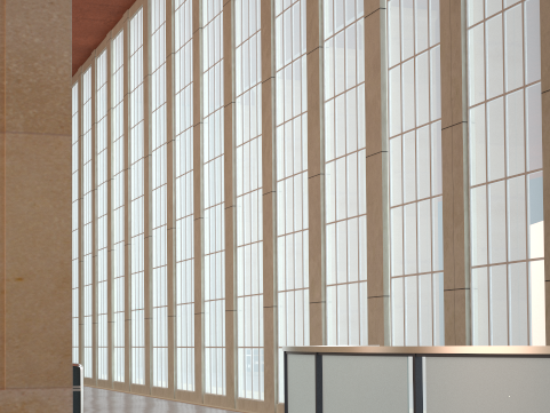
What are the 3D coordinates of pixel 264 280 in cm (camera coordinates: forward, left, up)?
(3143, 32, -230)

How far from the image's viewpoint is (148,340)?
140 feet

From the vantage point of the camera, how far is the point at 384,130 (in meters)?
25.3

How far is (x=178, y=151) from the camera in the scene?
40.3 metres

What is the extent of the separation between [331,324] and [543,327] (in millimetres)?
8721

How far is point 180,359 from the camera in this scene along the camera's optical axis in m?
39.2

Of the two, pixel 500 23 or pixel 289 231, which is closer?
pixel 500 23

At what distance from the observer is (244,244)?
110 feet

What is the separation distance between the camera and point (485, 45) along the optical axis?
21.8 metres

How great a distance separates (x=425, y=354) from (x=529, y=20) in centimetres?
1075

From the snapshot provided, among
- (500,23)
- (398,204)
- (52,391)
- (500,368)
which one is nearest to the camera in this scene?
(52,391)

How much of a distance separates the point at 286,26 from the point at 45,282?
24.0 meters

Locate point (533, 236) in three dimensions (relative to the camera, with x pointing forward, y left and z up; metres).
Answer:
(20.05, -4.88, -0.60)

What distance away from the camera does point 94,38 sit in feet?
170

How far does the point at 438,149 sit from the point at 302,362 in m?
9.65

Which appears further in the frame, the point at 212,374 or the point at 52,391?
the point at 212,374

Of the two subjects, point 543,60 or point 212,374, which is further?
point 212,374

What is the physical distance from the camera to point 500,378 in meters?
10.9

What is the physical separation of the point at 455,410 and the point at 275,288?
19619 millimetres

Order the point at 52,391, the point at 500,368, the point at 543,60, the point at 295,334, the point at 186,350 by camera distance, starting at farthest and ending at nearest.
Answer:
1. the point at 186,350
2. the point at 295,334
3. the point at 543,60
4. the point at 500,368
5. the point at 52,391

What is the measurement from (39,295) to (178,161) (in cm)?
3237

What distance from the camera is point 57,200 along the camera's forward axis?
26.8ft

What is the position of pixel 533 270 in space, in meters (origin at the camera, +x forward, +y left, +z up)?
(19.97, -4.88, -1.25)
